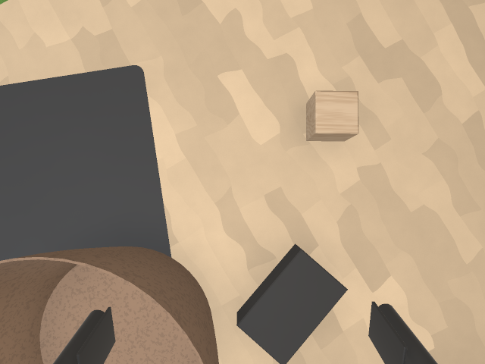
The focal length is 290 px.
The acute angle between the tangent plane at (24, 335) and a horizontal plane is 81°.
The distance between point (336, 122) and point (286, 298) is 169 millimeters.
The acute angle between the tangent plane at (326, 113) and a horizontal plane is 0°.
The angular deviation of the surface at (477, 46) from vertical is 90°.
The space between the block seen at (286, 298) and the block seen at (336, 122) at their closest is 108 millimeters.
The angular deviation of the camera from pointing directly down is 3°.
